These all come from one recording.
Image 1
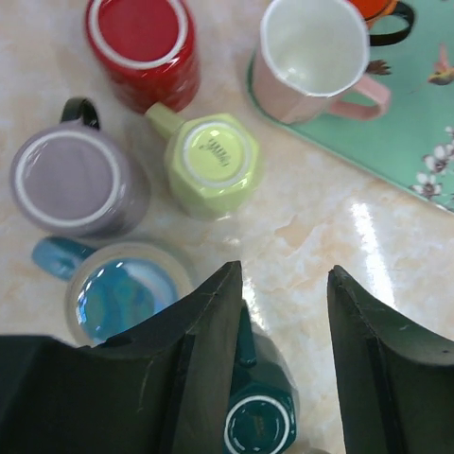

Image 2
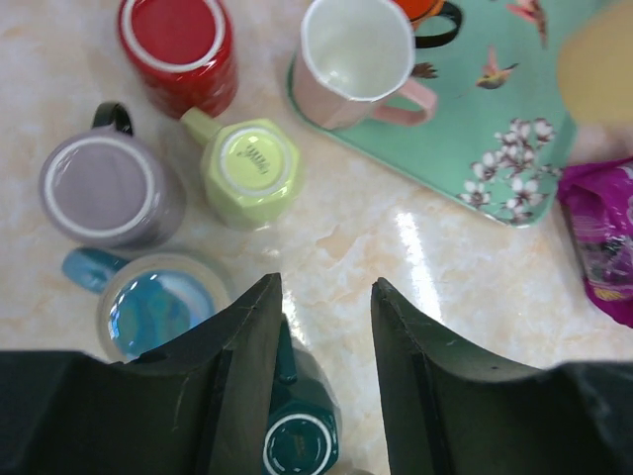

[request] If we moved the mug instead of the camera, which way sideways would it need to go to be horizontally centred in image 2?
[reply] right
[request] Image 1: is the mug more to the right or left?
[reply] left
